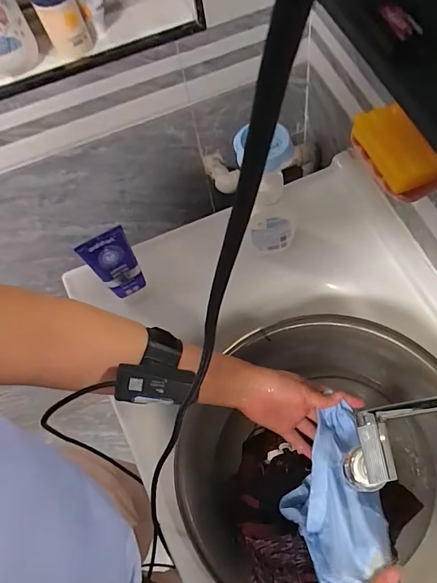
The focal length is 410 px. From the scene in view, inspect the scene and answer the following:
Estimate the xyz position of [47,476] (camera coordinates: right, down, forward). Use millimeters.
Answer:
(-124, 143, 312)

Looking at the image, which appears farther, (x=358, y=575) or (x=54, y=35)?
(x=54, y=35)

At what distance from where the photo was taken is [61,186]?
2.614ft

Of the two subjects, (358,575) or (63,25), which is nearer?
(358,575)

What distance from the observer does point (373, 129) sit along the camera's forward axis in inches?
20.65

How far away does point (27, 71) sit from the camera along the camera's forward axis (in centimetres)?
66.9

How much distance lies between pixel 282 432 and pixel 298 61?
2.107 ft

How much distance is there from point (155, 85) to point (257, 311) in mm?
378

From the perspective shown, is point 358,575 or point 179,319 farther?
point 179,319

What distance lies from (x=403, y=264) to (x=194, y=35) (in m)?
0.452

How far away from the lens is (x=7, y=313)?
1.146ft

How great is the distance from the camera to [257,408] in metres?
0.459

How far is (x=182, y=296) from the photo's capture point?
65.8 centimetres

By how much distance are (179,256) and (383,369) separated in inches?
13.80

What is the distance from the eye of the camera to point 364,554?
0.347 m

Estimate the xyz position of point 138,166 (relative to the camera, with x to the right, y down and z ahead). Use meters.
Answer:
(-0.124, -0.200, 0.823)

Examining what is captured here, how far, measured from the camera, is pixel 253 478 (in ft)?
1.715

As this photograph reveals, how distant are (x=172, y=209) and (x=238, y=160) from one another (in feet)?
1.340

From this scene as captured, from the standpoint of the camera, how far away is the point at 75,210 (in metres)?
0.843

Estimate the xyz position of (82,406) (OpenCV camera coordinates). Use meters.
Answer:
(-0.445, 0.414, 1.453)

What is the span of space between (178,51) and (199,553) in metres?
0.703
